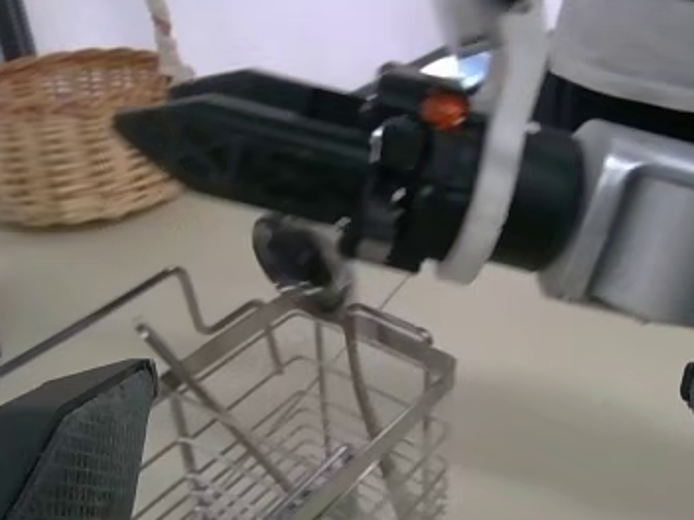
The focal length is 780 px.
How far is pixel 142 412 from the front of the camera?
97mm

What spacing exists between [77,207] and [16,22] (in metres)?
0.354

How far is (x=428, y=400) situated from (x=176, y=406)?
0.298ft

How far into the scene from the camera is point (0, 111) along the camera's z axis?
1.979 feet

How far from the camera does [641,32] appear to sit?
2.758 ft

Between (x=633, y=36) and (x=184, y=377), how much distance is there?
74.1 cm

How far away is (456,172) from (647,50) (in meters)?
0.707

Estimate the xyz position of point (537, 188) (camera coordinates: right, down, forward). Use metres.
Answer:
(0.057, -0.021, 0.237)

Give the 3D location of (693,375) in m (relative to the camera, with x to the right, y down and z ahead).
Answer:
(0.045, 0.015, 0.100)

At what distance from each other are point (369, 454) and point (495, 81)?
0.363ft

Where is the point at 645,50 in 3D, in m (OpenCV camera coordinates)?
(0.316, -0.222, 0.843)

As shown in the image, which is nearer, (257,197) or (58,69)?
(257,197)

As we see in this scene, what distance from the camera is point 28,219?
62.8 centimetres

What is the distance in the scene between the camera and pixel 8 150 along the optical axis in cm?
61.0

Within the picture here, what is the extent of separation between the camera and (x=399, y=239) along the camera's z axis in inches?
9.25

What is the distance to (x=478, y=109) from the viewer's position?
0.760 feet

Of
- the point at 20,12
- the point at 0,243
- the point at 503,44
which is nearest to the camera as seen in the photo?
the point at 503,44

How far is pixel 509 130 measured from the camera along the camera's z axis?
0.736 ft

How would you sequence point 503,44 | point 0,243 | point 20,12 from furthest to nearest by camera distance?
point 20,12, point 0,243, point 503,44

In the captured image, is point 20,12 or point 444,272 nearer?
point 444,272

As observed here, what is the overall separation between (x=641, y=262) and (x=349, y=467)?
109 millimetres

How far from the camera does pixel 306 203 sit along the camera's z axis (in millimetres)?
227
